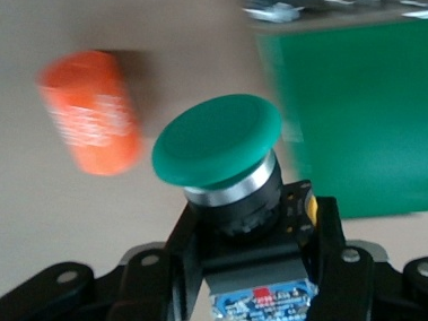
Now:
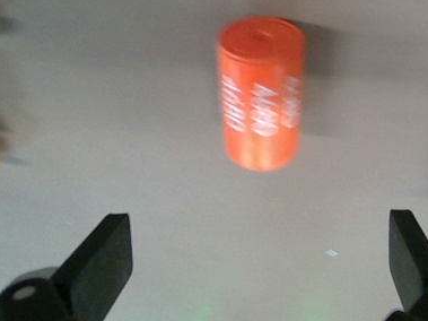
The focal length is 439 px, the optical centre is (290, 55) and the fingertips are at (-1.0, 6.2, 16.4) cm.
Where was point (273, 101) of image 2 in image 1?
[96, 117]
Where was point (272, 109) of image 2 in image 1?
[98, 123]
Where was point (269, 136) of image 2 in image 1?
[106, 145]
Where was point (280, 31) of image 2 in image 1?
[90, 60]
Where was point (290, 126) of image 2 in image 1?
[123, 134]
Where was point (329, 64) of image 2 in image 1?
[147, 77]
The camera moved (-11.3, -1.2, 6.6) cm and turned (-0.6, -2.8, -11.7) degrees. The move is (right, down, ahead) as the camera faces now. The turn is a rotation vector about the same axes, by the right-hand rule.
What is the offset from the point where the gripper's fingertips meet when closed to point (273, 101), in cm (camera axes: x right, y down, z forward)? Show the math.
In image 1: (96, 117)
Lens distortion: small
Without the rotation = (96, 117) rotated by (0.6, 2.8, 11.7) degrees = (113, 74)
Disparity in x = 113 - 273 = -160 px
Pixels from centre = 113 - 290 = -177 px
Depth = (focal length * move right - pixels from centre * move ahead) / disparity = (439 * (-11.3) - (-177) * 6.6) / (-160) = (-4960.7 - (-1168.2)) / (-160) = -3792.5 / (-160) = 23.7 cm
Right of the camera = (x - centre x) * depth / focal length = (273 - 290) * 23.7 / 439 = -0.9 cm
Down from the camera = (y - centre y) * depth / focal length = (101 - 55) * 23.7 / 439 = 2.5 cm
From the fingertips = (right, down, depth) - fingertips = (-0.9, 2.5, 23.7) - (-1.0, 6.2, 16.4) = (0.1, -3.7, 7.3) cm
Would the fingertips close on that exact spot? no
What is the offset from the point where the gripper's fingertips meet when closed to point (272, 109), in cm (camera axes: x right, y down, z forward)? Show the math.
In image 1: (98, 123)
Lens distortion: small
Without the rotation = (98, 123) rotated by (0.6, 2.8, 11.7) degrees = (114, 80)
Disparity in x = 114 - 272 = -158 px
Pixels from centre = 114 - 290 = -176 px
Depth = (focal length * move right - pixels from centre * move ahead) / disparity = (439 * (-11.3) - (-176) * 6.6) / (-158) = (-4960.7 - (-1161.6)) / (-158) = -3799.1 / (-158) = 24.0 cm
Right of the camera = (x - centre x) * depth / focal length = (272 - 290) * 24.0 / 439 = -1.0 cm
Down from the camera = (y - centre y) * depth / focal length = (109 - 55) * 24.0 / 439 = 3.0 cm
From the fingertips = (right, down, depth) - fingertips = (-1.0, 3.0, 24.0) - (-1.0, 6.2, 16.4) = (0.0, -3.2, 7.6) cm
Would the fingertips close on that exact spot? no
